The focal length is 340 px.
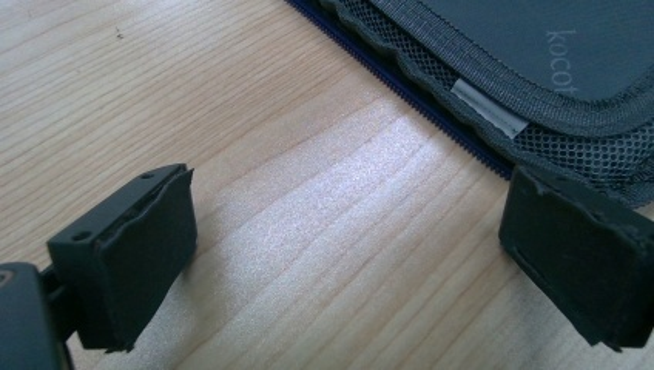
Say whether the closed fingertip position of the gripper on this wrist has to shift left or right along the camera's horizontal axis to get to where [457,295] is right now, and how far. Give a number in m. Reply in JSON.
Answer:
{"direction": "right", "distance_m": 0.026}

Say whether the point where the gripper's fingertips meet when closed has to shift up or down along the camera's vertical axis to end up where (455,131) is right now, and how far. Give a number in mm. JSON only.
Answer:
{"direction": "up", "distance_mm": 24}

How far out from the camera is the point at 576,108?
0.096 meters

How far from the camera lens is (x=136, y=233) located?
2.53 inches

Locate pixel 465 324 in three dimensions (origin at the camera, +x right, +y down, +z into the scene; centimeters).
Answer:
(3.7, 3.7, 8.9)

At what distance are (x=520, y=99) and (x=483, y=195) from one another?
3.0 centimetres

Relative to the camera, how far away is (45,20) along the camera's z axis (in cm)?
13.2

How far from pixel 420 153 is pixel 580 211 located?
5.1 cm

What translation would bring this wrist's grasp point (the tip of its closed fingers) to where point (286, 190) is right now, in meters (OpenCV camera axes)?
(-0.023, -0.005, -0.009)

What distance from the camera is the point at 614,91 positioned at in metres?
0.095

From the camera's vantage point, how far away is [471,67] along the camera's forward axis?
104 millimetres

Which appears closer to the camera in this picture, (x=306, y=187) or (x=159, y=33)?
(x=306, y=187)

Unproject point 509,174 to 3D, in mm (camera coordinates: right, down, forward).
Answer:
(58, -3, 104)

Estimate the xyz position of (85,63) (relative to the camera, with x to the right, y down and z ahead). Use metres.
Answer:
(-0.089, -0.045, 0.123)

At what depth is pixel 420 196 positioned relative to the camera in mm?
103

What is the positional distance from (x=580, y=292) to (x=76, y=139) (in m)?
0.145

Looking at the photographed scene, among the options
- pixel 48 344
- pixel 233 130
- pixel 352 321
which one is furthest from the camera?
pixel 233 130

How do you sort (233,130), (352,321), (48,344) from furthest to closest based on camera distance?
1. (233,130)
2. (352,321)
3. (48,344)

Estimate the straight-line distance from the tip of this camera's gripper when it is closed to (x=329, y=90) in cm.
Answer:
4.2

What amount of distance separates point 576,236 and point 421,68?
6.9 cm

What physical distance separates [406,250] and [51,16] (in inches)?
6.40

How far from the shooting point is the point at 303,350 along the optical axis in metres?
0.086

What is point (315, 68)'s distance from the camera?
0.403ft

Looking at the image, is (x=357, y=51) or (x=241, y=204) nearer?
(x=241, y=204)

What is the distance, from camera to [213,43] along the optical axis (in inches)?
5.01
